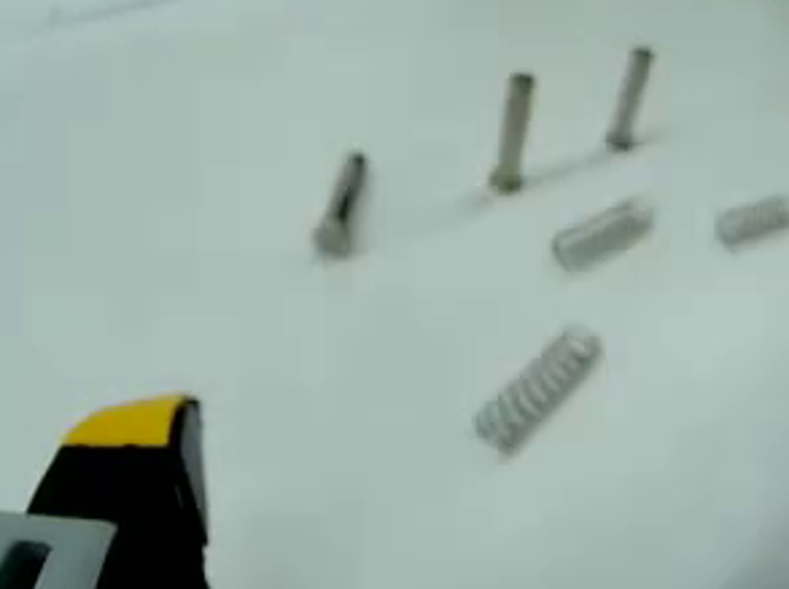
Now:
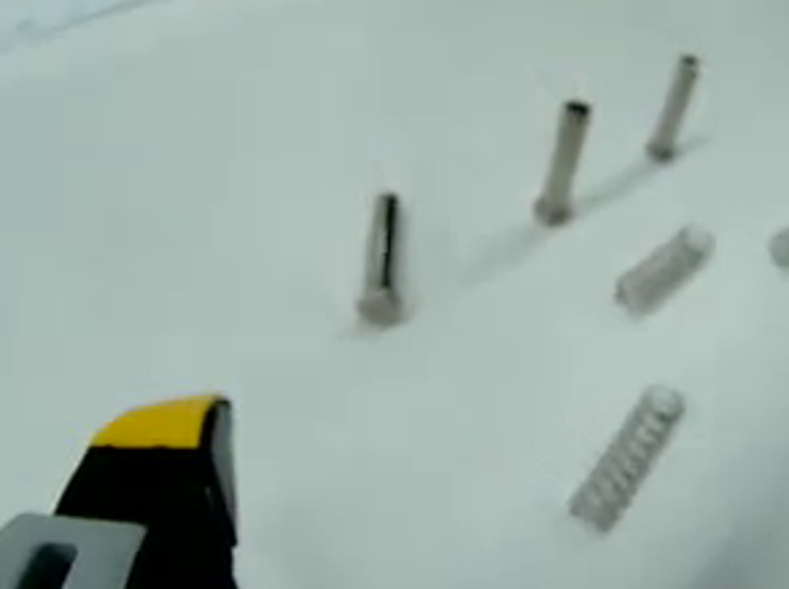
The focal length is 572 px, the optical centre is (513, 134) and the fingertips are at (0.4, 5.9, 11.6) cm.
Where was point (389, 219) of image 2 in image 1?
[354, 173]
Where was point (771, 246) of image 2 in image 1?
[716, 224]
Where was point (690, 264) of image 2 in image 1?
[631, 233]
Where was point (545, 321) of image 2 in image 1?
[483, 269]
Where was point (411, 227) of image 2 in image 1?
[374, 185]
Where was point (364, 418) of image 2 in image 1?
[305, 333]
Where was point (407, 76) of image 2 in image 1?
[393, 70]
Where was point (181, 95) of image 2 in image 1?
[187, 75]
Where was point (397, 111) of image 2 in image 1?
[378, 96]
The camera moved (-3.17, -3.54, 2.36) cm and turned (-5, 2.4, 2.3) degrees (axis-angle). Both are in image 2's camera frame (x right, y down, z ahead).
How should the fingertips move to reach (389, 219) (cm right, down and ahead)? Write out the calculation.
Match in image 1: (354, 173)
Lens distortion: small
Without the rotation = (354, 173) rotated by (5, -2.4, -2.3) degrees = (329, 130)
Shift in y = 130 - 219 = -89 px
Pixels from centre = 130 - 134 = -4 px
Depth = (focal length * move down - pixels from centre * move ahead) / shift = (572 * (-3.54) - (-4) * 2.36) / (-89) = (-2024.88 - (-9.44)) / (-89) = -2015.44 / (-89) = 22.6 cm
Right of the camera = (x - centre x) * depth / focal length = (389 - 513) * 22.6 / 572 = -4.9 cm
Down from the camera = (y - centre y) * depth / focal length = (219 - 134) * 22.6 / 572 = 3.4 cm
Offset = (right, down, depth) - fingertips = (-4.9, 3.4, 22.6) - (0.4, 5.9, 11.6) = (-5.3, -2.5, 11.0) cm
Between the fingers? no
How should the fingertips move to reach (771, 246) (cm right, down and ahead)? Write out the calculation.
Match in image 1: (716, 224)
Lens distortion: too large to triangulate
Estimated depth ~ 24.6 cm
Right of the camera ~ 12.1 cm
Down from the camera ~ 5.2 cm
Offset = (right, down, depth) - fingertips = (12.1, 5.2, 24.6) - (0.4, 5.9, 11.6) = (11.7, -0.7, 13.0) cm
Between the fingers? no
